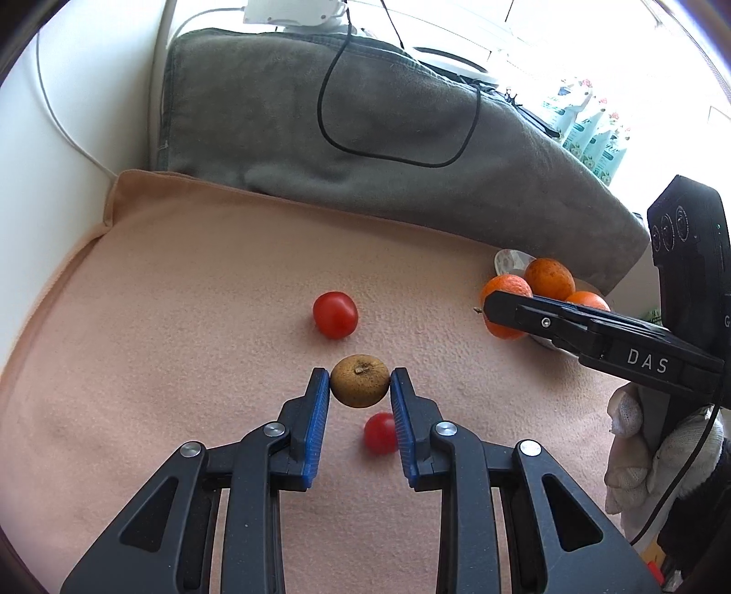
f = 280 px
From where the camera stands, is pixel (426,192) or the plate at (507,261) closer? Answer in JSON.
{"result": "pixel (426,192)"}
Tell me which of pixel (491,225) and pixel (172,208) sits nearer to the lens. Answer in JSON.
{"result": "pixel (172,208)"}
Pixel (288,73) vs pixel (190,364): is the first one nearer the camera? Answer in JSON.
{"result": false}
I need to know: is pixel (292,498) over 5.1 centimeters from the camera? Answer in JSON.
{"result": true}
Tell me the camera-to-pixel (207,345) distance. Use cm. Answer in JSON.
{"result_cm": 16.0}
